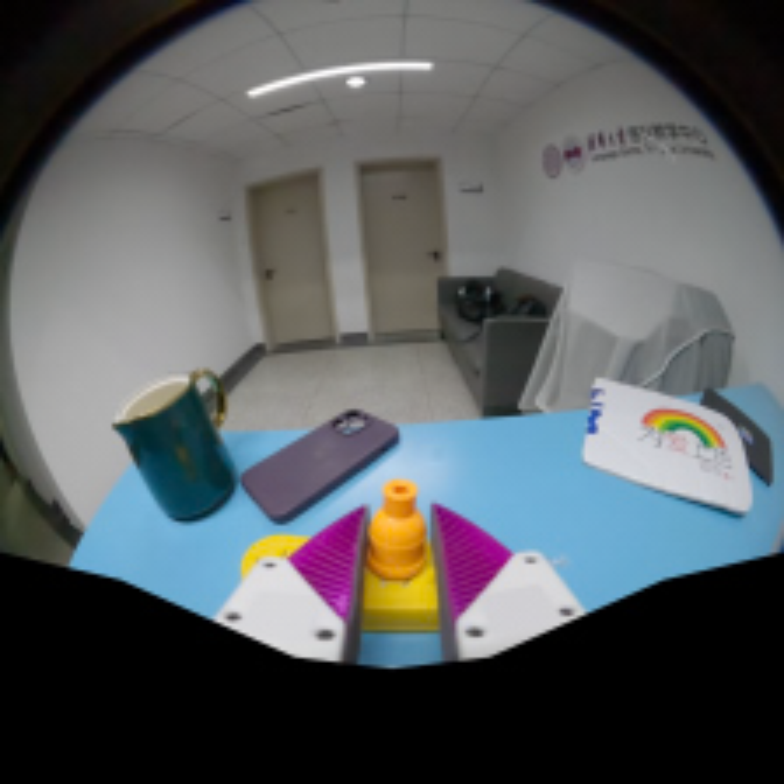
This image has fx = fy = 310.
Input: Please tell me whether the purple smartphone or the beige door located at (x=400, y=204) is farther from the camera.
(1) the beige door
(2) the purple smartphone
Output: 1
